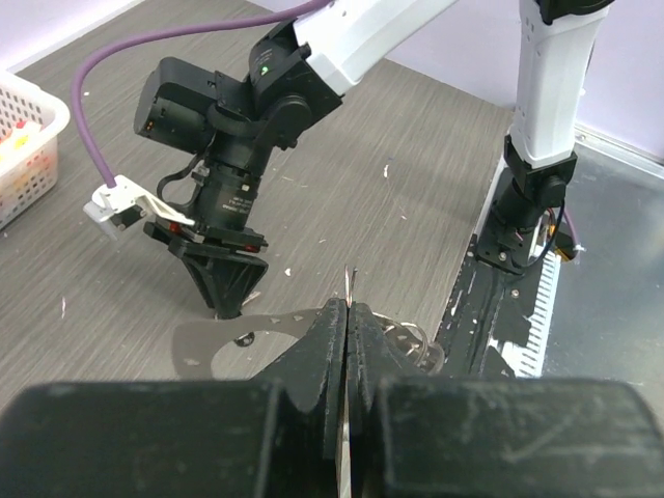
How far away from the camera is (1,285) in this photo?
48.7 cm

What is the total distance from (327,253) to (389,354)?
1.564ft

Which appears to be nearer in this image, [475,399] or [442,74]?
[475,399]

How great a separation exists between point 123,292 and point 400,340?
12.36 inches

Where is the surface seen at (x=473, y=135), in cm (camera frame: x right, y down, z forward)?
(24.3, -19.4, 75.6)

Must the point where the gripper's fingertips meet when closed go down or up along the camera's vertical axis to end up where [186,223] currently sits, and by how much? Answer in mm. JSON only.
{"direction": "up", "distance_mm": 41}

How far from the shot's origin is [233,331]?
49.2cm

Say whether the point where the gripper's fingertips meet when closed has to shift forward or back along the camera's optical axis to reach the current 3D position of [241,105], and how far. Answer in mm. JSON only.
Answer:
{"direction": "forward", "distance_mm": 238}

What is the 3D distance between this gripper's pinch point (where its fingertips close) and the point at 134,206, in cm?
27.4

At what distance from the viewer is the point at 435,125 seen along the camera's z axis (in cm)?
75.8

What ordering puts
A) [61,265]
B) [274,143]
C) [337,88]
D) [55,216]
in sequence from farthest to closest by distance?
[55,216] → [61,265] → [274,143] → [337,88]

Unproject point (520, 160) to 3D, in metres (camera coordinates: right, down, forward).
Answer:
(0.228, -0.107, 0.532)

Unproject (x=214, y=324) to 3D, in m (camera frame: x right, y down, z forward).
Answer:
(-0.128, 0.082, 0.494)

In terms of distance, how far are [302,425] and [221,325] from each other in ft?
1.530

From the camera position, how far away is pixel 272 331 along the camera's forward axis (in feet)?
1.635

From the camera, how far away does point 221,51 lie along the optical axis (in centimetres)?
78.8

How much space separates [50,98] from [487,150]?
616mm

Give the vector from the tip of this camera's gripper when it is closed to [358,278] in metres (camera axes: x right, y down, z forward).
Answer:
(0.029, 0.018, 0.406)

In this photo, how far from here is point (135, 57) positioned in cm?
74.1

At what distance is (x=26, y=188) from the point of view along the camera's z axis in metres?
0.517

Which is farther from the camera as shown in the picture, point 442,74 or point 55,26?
point 442,74

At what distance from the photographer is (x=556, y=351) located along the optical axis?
1.743 ft

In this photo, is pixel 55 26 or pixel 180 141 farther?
pixel 55 26

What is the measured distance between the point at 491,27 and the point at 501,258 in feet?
1.398

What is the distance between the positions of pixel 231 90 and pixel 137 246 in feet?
0.802

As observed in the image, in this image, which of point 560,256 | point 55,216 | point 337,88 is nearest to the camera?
point 337,88

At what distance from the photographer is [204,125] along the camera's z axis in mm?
384
